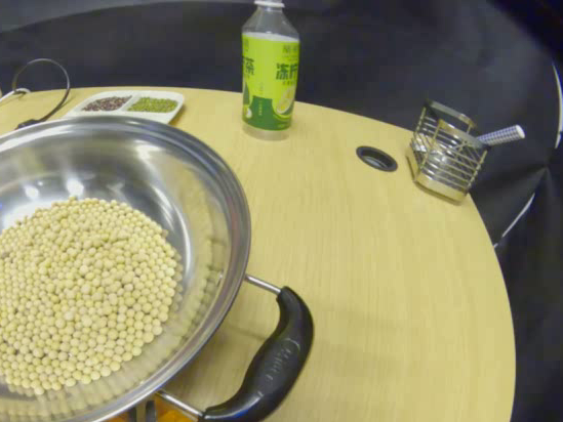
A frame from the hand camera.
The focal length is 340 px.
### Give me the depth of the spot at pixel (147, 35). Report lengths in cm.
Around 55.5 cm

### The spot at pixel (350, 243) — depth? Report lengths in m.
Around 0.294 m

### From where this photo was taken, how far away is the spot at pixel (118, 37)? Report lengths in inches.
Around 21.6 in

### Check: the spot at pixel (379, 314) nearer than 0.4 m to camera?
Yes

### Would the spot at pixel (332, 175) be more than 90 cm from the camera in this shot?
No

